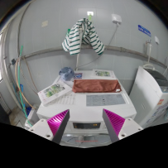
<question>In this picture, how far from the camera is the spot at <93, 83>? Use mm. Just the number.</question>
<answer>561</answer>
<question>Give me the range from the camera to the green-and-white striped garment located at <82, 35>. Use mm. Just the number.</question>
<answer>493</answer>
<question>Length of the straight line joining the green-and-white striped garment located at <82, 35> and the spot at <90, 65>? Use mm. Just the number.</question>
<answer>373</answer>
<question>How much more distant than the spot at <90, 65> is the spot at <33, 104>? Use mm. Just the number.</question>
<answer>444</answer>
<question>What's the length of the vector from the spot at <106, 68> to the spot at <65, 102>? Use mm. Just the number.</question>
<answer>616</answer>
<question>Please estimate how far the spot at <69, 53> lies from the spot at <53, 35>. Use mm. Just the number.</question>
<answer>301</answer>
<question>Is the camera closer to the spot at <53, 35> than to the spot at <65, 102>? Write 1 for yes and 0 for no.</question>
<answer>0</answer>
